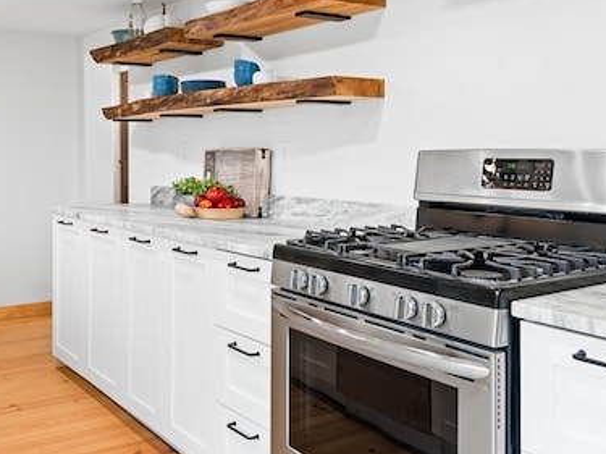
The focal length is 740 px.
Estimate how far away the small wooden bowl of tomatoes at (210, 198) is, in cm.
351.4
